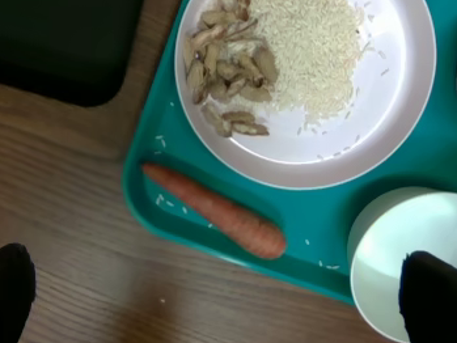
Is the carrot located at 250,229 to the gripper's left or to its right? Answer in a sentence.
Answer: In the photo, the carrot located at 250,229 is found to the right of the gripper.
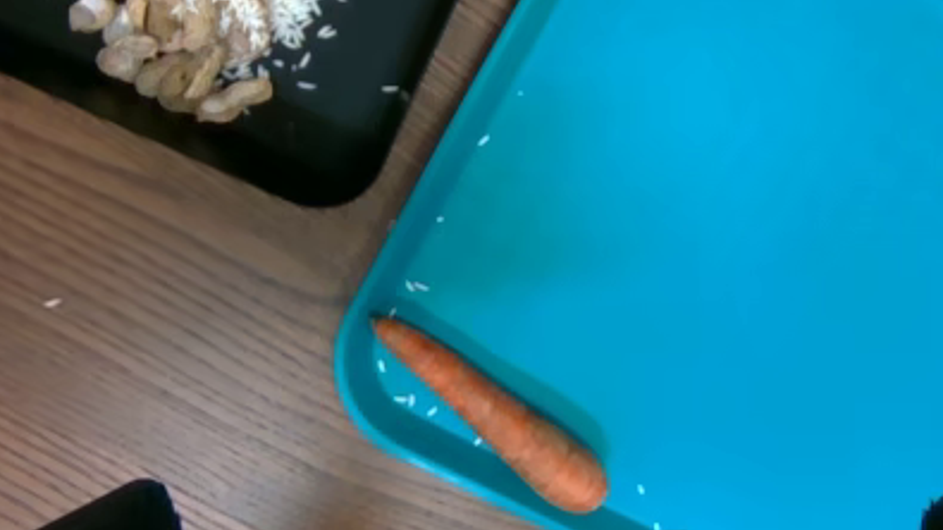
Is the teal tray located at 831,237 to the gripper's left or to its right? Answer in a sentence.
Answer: In the photo, the teal tray located at 831,237 is found to the right of the gripper.
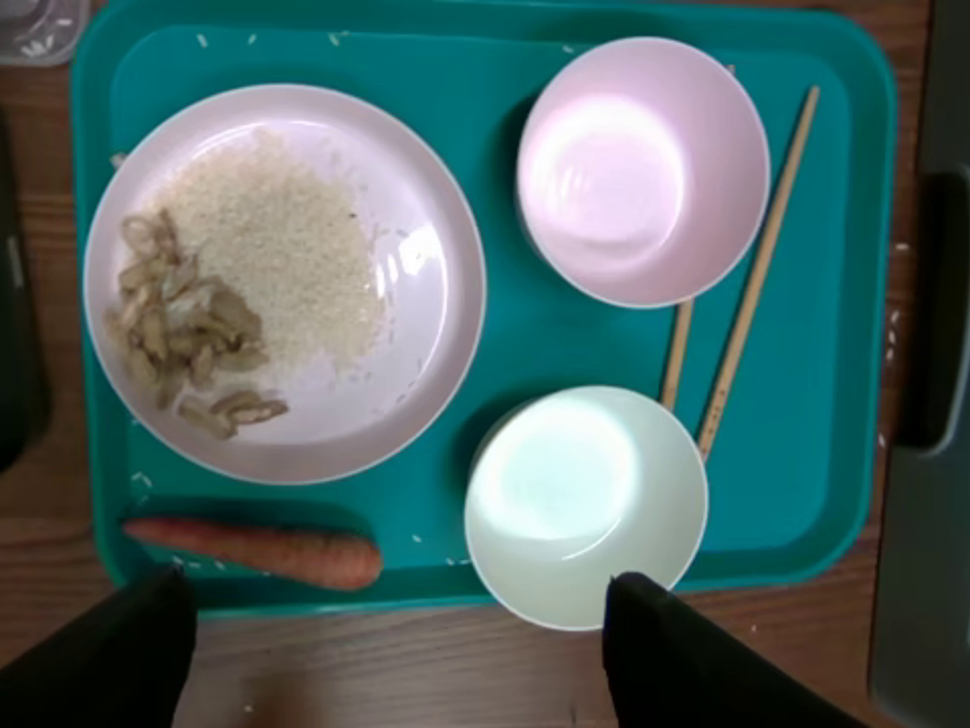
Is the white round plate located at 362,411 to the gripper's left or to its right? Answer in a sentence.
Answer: In the photo, the white round plate located at 362,411 is found to the left of the gripper.
